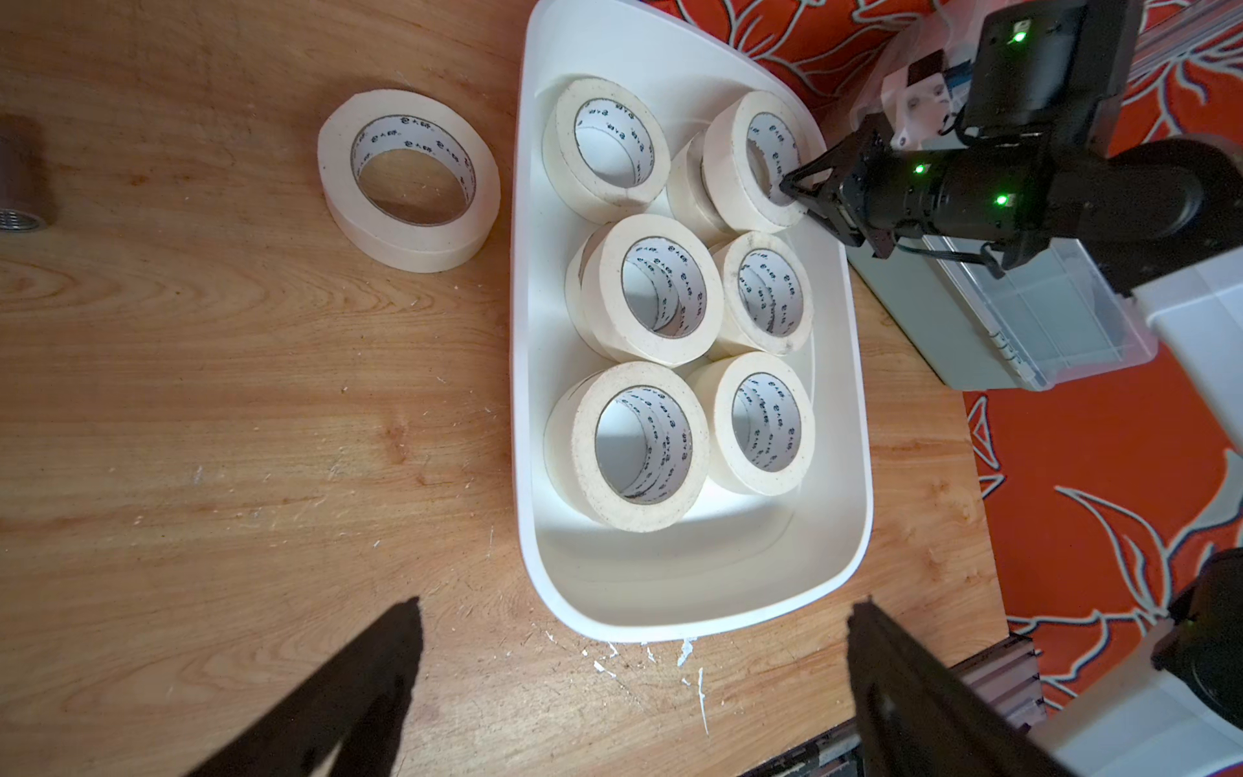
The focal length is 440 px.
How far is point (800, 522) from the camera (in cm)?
43.0
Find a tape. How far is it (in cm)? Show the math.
Location: (386, 120)
Opposite edges: (369, 256), (441, 104)
Size in the image = √((441 - 369)² + (256 - 104)²) = 168 px
Real size ≈ 12.0 cm
Distance from the camera = focal length × real size / size in the image = 440 × 12.0 / 168 = 31.4 cm
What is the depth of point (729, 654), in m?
0.40
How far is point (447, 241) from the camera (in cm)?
31.1
